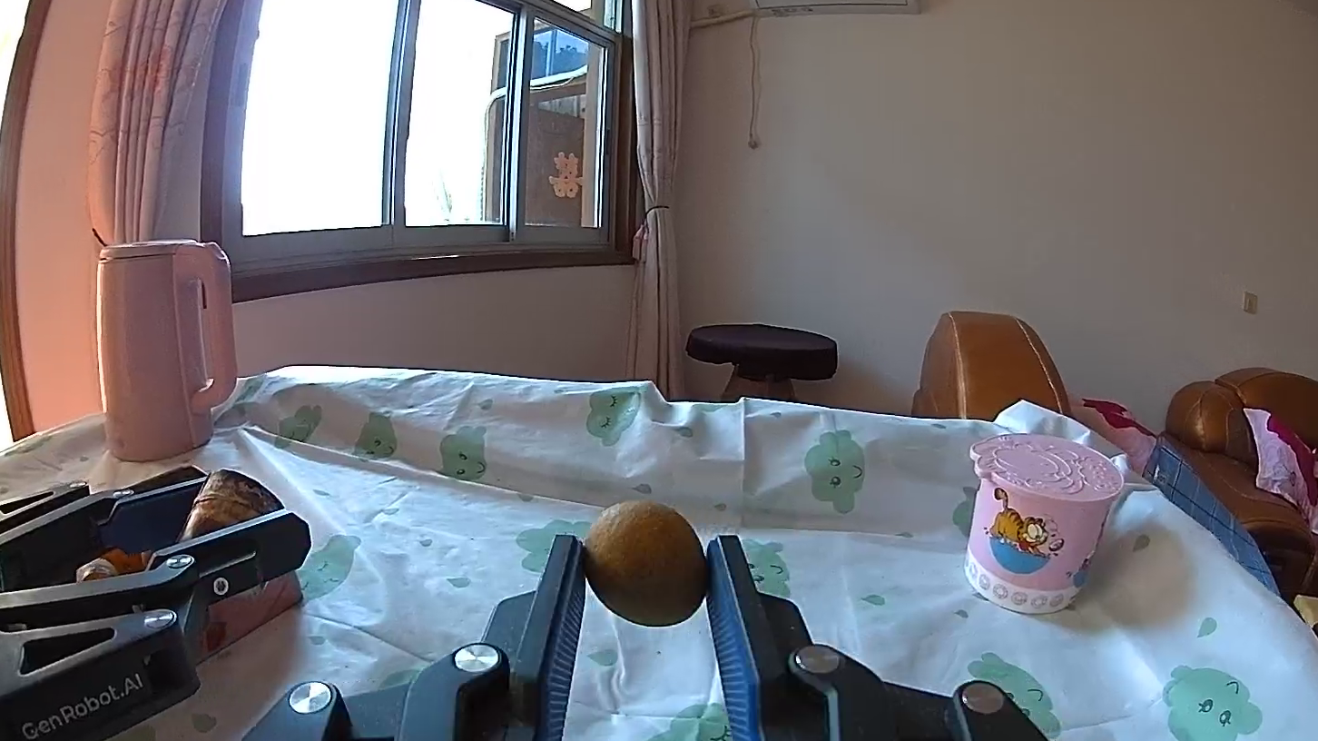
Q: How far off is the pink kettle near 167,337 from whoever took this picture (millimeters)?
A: Measured from the camera, the pink kettle near 167,337 is 396 mm away.
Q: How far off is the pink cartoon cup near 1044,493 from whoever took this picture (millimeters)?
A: Measured from the camera, the pink cartoon cup near 1044,493 is 237 mm away.
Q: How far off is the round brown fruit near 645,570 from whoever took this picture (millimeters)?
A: Measured from the camera, the round brown fruit near 645,570 is 111 mm away.
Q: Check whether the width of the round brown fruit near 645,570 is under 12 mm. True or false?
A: False
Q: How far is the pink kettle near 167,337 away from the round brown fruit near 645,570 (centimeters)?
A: From the pink kettle near 167,337 to the round brown fruit near 645,570 it is 55.4 cm.
